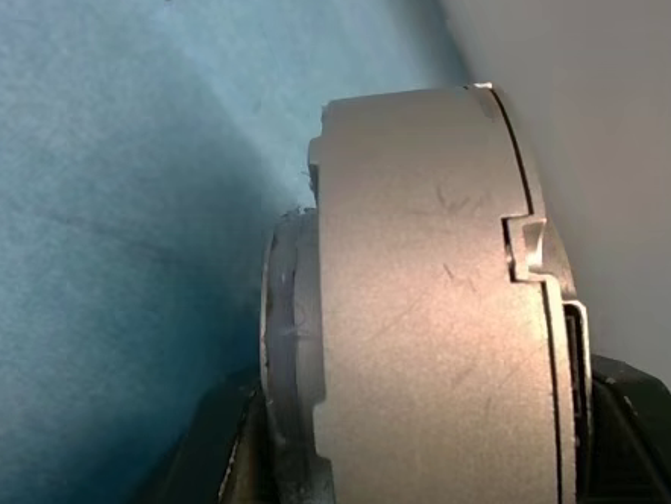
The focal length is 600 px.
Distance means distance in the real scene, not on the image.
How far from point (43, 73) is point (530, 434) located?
0.339ft

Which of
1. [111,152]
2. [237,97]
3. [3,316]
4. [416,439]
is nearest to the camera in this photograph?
[416,439]

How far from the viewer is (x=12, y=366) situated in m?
0.092

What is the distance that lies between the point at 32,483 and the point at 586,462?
0.082m

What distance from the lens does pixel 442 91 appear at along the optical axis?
0.097 meters

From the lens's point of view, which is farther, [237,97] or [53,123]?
[237,97]

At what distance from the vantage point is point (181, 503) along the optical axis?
67 mm

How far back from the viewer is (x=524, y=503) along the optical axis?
6.9cm

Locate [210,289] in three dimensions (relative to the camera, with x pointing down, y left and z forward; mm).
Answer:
(8, 27, 133)

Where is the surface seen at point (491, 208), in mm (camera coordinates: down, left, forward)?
(-6, -20, 79)

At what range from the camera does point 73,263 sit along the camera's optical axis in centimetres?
10.6

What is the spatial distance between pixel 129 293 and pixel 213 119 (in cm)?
5.6

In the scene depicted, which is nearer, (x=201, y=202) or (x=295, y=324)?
(x=295, y=324)

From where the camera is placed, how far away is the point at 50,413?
0.094 m

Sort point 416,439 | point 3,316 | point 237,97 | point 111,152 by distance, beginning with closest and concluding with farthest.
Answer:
point 416,439
point 3,316
point 111,152
point 237,97

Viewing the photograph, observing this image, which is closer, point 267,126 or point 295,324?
point 295,324

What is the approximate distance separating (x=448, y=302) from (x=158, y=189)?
0.252ft

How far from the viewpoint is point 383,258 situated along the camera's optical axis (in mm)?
76

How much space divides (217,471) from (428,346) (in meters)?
0.029

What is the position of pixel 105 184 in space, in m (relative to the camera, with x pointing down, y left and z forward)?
(-0.013, 0.044, 0.117)

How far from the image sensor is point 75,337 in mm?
101

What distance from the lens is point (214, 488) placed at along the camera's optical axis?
6.8 centimetres
